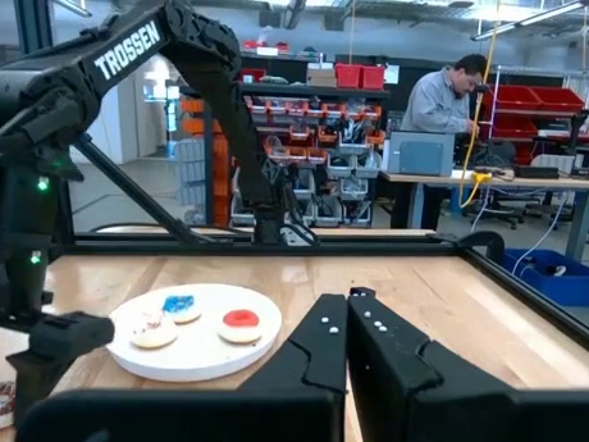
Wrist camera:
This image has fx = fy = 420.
How far left or right of the fingertips is the small red donut at (241, 318) (cm)? Left: 8.2 centimeters
The white plate at (201, 358) sideways from the fingers: how far (cm)? Left: 11.5 centimeters
Figure out if the end effector must move up or down in its own image frame to point at the white plate at (201, 358). Down
